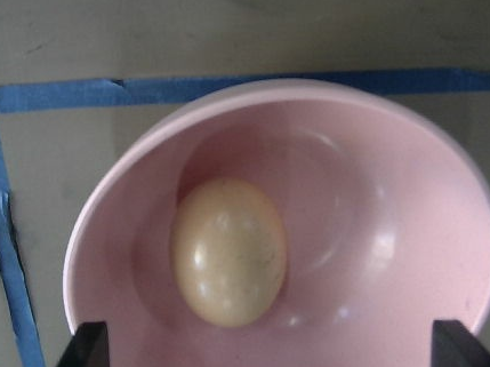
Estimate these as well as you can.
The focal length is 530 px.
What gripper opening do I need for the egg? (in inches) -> I'd estimate 1.6 in.
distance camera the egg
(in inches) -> The egg sits about 7.1 in away.
